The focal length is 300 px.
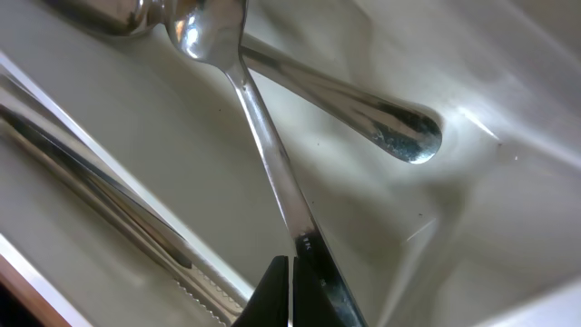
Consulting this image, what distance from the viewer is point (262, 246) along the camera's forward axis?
115 millimetres

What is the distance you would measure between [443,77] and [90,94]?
0.451ft

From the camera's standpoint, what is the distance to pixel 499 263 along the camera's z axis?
0.274 feet

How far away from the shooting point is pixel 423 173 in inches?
4.58

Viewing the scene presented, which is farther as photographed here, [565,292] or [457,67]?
[457,67]

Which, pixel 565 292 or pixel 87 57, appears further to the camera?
pixel 87 57

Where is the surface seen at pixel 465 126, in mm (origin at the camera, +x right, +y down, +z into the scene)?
(64, -13, 106)

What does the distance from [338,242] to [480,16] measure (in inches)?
3.98

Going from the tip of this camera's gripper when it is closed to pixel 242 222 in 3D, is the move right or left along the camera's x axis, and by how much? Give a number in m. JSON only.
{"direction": "left", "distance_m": 0.018}

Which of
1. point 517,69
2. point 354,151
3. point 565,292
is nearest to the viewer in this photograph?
point 565,292

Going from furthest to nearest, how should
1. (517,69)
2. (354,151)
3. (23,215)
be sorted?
1. (23,215)
2. (354,151)
3. (517,69)

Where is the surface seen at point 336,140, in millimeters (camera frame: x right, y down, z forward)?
(20, -9, 125)

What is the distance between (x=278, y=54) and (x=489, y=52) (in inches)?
2.97

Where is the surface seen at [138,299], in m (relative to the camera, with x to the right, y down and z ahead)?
(-0.087, 0.079, 0.169)

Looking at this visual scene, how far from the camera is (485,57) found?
0.096m

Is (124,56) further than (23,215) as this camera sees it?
No

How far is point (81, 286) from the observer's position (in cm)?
15.9

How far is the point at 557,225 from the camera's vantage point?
0.079 m

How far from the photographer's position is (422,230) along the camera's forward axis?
0.120 metres

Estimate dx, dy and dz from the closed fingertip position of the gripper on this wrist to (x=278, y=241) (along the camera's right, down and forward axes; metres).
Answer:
(-0.004, -0.003, 0.025)

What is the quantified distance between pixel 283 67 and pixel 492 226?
0.095 meters

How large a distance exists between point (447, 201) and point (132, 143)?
0.126 metres

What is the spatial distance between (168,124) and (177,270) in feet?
0.310

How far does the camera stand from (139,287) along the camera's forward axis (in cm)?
17.3

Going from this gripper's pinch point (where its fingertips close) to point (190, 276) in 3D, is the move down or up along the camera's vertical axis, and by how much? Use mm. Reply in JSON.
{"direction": "down", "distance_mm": 34}

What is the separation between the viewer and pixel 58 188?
7.27 inches

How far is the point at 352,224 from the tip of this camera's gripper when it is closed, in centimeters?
4.8
